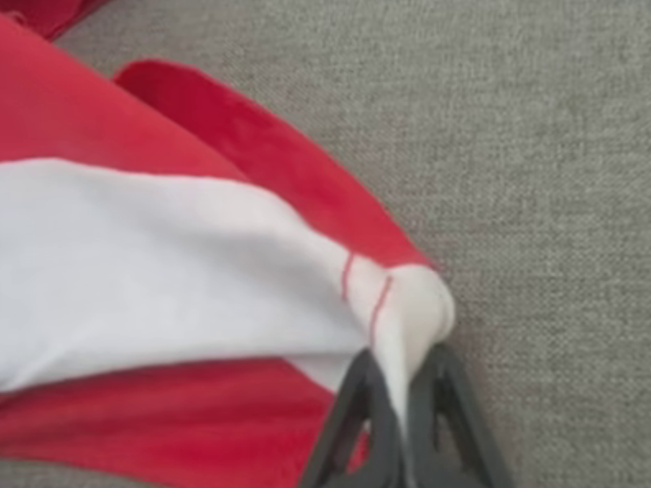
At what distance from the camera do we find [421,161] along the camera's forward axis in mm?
149

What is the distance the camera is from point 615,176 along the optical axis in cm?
13.2

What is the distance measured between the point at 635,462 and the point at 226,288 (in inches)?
2.50

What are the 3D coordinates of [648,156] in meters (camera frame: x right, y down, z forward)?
(0.054, -0.015, 0.132)

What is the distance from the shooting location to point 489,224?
0.442 feet

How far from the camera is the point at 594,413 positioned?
0.108 metres

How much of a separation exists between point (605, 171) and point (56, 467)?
103 mm

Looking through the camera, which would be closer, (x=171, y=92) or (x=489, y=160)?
(x=489, y=160)

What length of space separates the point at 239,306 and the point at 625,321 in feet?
0.187

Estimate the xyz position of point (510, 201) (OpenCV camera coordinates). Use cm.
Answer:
(3.1, -0.7, 13.6)

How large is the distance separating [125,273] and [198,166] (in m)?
0.020

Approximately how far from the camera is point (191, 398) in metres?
0.128

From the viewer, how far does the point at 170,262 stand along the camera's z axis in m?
0.125

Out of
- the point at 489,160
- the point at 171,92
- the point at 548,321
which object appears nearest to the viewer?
the point at 548,321

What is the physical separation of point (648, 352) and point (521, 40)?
7.5 centimetres

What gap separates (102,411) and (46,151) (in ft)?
0.137

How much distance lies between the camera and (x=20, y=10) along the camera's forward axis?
0.221 m

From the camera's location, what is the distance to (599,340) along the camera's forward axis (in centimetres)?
11.4

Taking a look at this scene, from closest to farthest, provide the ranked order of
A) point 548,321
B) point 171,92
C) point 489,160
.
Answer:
point 548,321 < point 489,160 < point 171,92

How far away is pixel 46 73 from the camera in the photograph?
0.145 m

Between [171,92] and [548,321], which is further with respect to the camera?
[171,92]

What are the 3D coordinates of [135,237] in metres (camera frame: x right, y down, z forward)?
(-0.028, -0.001, 0.128)
